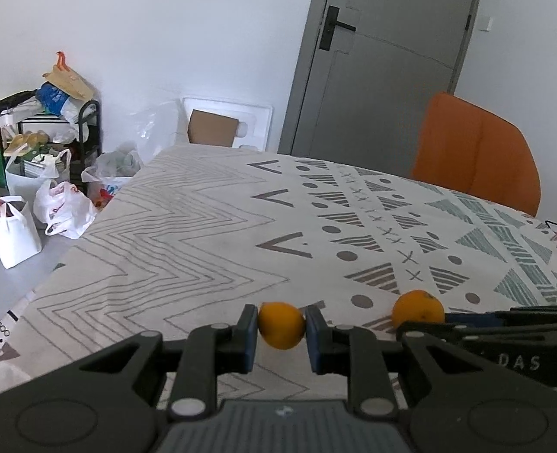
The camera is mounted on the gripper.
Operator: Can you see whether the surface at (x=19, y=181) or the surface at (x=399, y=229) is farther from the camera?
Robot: surface at (x=19, y=181)
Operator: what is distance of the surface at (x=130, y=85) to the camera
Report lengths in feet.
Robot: 4.7
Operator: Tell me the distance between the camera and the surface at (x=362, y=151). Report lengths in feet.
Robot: 5.6
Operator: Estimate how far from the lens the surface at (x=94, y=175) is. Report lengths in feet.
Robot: 4.5
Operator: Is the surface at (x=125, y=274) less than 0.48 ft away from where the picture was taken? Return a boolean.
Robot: False
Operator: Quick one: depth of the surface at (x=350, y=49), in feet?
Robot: 4.7
